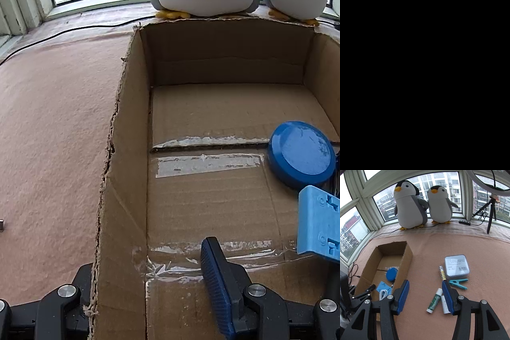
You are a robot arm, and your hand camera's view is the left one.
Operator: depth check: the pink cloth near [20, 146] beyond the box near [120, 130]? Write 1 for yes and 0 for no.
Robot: 1
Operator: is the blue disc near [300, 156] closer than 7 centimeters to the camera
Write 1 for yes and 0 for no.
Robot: 0
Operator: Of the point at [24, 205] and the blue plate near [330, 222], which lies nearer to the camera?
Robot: the blue plate near [330, 222]
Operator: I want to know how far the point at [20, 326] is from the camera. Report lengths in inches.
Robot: 2.3 inches
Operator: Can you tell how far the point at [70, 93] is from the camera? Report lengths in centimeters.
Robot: 23.2 centimeters
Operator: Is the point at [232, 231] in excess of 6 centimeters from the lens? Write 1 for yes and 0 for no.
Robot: 1
